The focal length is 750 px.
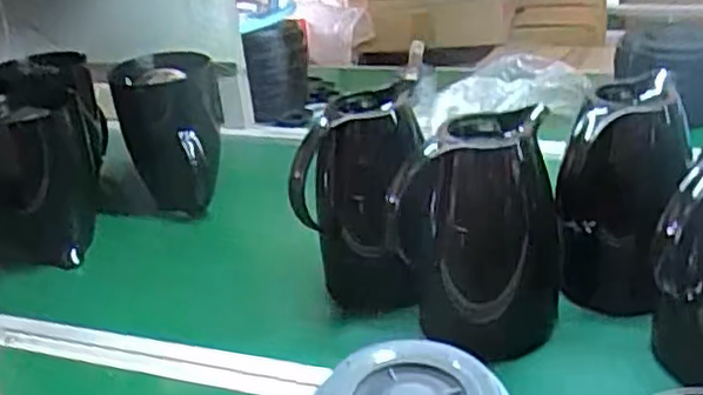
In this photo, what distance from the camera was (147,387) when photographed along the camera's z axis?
715 millimetres

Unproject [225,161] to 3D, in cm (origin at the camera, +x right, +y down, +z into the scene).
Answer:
(-20.2, -5.7, 120.4)

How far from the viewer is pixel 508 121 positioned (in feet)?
2.191

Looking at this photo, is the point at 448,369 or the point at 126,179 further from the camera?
the point at 126,179

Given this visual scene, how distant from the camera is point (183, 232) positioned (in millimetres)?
979

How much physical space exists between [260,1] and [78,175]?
57.9 cm

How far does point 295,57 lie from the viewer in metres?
1.227

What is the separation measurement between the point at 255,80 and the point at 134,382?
635 millimetres

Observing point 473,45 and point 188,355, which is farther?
point 473,45

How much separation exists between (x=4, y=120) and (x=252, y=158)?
416 millimetres

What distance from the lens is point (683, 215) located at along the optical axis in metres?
0.564

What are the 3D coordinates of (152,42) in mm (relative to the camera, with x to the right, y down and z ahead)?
(-324, -251, 1227)

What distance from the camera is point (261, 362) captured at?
2.250 ft

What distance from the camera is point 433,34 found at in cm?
192.7

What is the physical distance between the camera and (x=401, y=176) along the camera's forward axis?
64.7cm

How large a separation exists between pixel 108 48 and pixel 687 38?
899 millimetres

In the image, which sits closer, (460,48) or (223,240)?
(223,240)

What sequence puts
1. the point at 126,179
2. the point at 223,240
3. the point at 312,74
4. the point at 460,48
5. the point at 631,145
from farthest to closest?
the point at 460,48, the point at 312,74, the point at 126,179, the point at 223,240, the point at 631,145

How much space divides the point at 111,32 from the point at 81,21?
0.054 m

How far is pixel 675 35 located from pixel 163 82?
27.81 inches

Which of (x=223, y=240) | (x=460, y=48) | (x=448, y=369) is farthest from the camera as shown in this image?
(x=460, y=48)

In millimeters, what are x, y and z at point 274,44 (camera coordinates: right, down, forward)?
(-124, -247, 1215)

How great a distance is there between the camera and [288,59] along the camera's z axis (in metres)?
1.227
